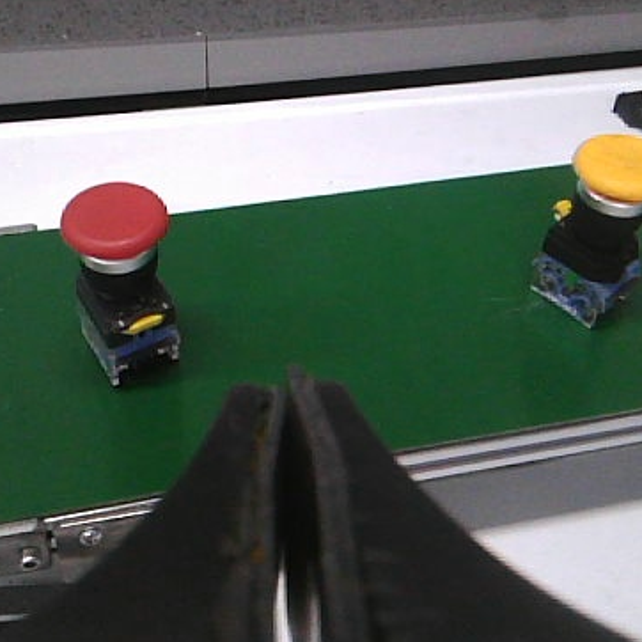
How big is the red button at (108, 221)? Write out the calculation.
Physical size ~ 3.7 cm
Endpoints: (61, 221), (167, 221)
Size in the image = 167 - 61 = 106 px
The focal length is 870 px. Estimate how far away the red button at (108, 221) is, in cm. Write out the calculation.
Distance = focal length * physical size / size in the image = 870 * 3.7 / 106 = 30.4 cm
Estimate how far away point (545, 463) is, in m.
0.35
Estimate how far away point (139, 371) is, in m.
0.35
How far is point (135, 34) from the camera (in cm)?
55.2
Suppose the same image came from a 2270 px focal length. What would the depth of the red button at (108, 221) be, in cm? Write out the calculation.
Distance = focal length * physical size / size in the image = 2270 * 3.7 / 106 = 79.2 cm
